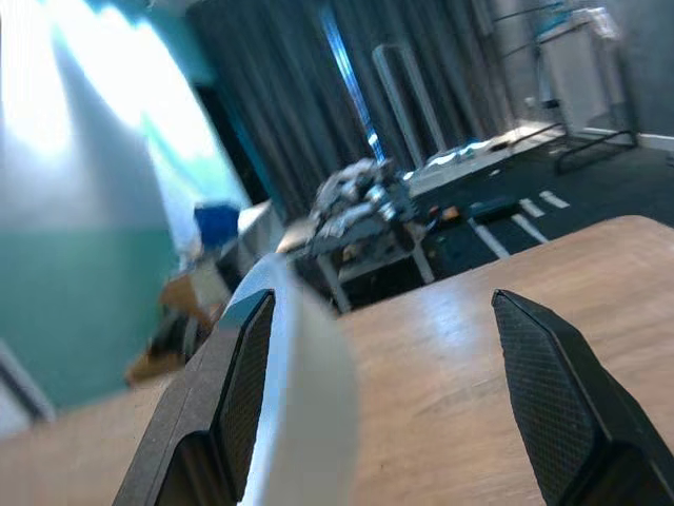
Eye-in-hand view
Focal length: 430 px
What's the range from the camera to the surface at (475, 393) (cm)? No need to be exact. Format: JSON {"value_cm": 35}
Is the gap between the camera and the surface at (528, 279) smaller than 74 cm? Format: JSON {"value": true}
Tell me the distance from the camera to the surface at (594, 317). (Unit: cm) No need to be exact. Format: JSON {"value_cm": 37}
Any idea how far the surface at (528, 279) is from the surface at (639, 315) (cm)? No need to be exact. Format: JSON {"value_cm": 13}
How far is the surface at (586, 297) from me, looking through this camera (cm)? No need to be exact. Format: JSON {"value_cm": 40}
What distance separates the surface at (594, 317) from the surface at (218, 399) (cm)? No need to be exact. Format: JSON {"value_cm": 39}
